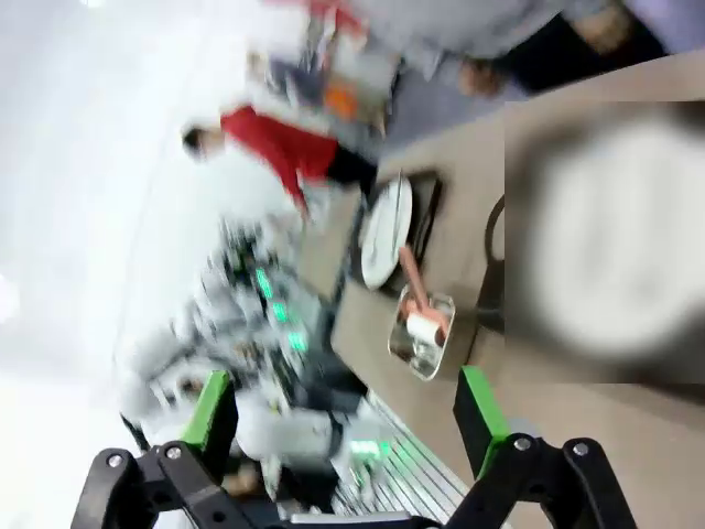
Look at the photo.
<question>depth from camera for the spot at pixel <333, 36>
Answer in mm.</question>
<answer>Estimated at 3836mm.</answer>
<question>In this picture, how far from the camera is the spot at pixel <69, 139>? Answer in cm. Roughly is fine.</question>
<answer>Maybe 387cm.</answer>
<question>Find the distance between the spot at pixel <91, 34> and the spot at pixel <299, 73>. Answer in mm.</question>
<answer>Around 2970mm.</answer>
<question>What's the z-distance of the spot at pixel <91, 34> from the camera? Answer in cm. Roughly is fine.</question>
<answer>The camera is 370cm from the spot at pixel <91, 34>.</answer>
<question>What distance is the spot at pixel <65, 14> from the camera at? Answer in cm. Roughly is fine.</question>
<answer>It's 347cm away.</answer>
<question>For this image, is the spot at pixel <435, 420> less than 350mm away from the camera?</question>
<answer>No</answer>
